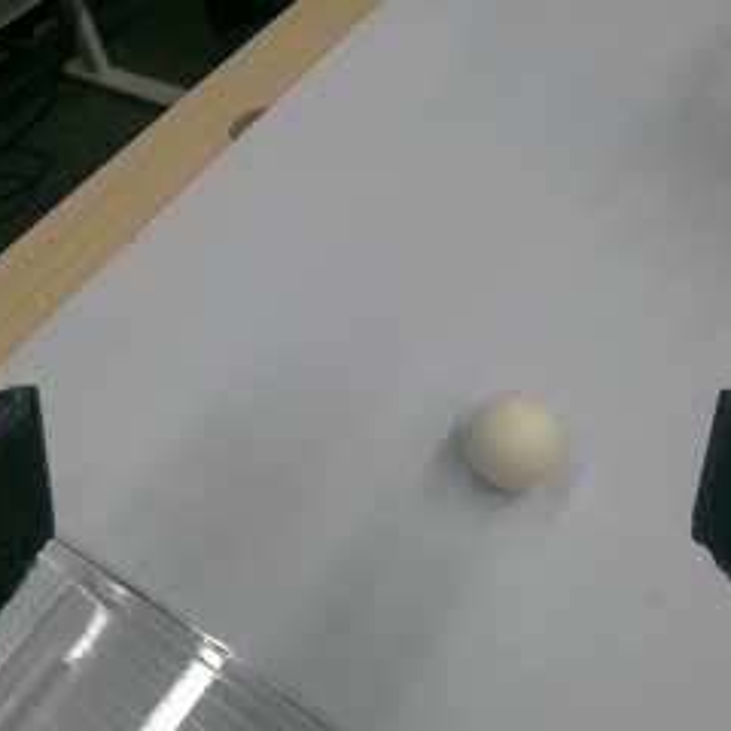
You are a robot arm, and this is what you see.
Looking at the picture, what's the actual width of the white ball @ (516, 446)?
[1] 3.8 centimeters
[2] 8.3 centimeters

1

